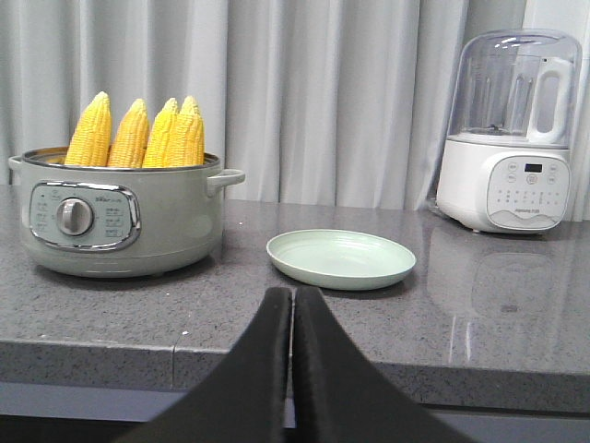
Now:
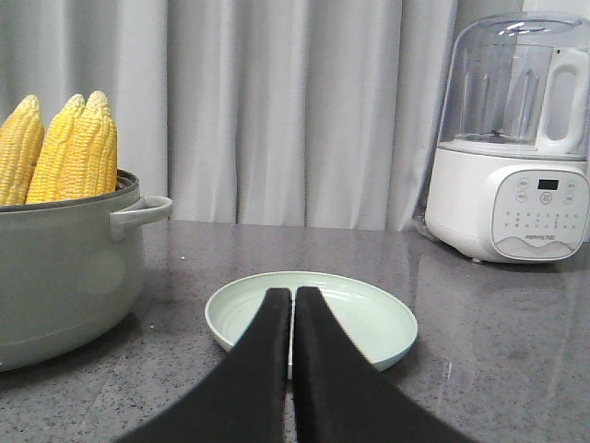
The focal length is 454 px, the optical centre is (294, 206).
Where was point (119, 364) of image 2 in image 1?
[212, 277]
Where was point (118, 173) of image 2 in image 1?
[204, 154]
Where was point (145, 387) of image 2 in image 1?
[231, 288]
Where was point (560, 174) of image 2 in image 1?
[544, 160]
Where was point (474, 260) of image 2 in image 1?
[474, 231]
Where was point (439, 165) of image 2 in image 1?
[447, 154]
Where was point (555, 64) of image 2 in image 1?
[542, 70]
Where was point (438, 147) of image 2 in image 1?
[447, 139]
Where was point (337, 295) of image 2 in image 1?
[359, 246]
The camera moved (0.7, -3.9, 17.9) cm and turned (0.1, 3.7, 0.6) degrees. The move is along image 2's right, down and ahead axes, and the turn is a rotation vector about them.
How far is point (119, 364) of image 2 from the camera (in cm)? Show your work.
Same point in image 1: (212, 277)
Lens distortion: small
With the camera's turn undone = (212, 277) rotated by (-0.1, -3.7, -0.6) degrees = (182, 280)
Disparity in y = 280 - 364 = -84 px
Pixels from centre = 280 - 206 = 74 px
Depth = (focal length * move down - pixels from centre * move ahead) / disparity = (454 * (-3.9) - 74 * 17.9) / (-84) = (-1770.6 - 1324.6) / (-84) = -3095.2 / (-84) = 36.8 cm
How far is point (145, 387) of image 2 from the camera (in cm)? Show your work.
Same point in image 1: (231, 288)
Lens distortion: small
With the camera's turn undone = (231, 288) rotated by (-0.1, -3.7, -0.6) degrees = (202, 291)
Disparity in y = 291 - 387 = -96 px
Pixels from centre = 291 - 206 = 85 px
Depth = (focal length * move down - pixels from centre * move ahead) / disparity = (454 * (-3.9) - 85 * 17.9) / (-96) = (-1770.6 - 1521.5) / (-96) = -3292.1 / (-96) = 34.3 cm
